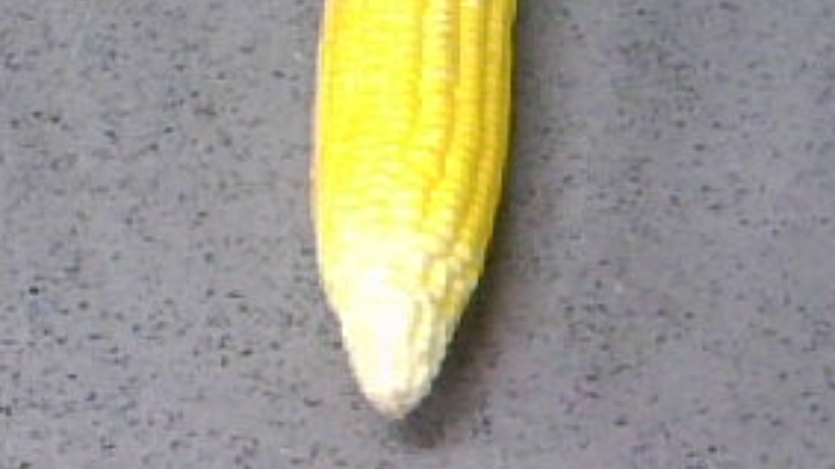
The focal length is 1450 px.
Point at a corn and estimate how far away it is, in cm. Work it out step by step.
Position in the image: (414, 89)
Opposite edges: (317, 114), (511, 124)
Size in pixels = sqrt((511 - 317)**2 + (124 - 114)**2) = 194 px
True size ~ 4.6 cm
Distance = focal length * true size / size in pixels = 1450 * 4.6 / 194 = 34.4 cm
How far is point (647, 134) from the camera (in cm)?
38.7
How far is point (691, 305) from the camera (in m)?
0.349
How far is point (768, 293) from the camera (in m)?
0.351
